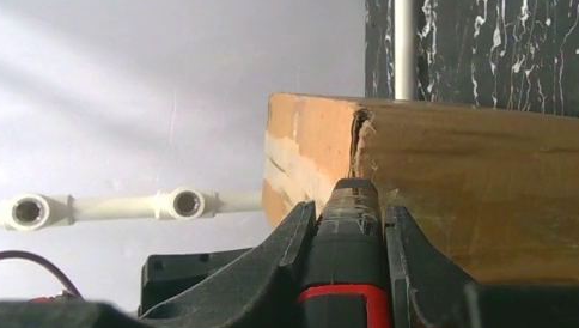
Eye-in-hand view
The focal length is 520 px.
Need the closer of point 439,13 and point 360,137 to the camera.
Point 360,137.
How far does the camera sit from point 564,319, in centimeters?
3.1 cm.
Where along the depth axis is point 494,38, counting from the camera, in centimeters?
49.5 cm.
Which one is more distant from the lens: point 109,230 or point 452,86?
Point 109,230.
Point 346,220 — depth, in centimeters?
12.6 cm.
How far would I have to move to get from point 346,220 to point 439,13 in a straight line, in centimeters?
55.6 cm.
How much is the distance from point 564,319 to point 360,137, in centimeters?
23.9 cm.
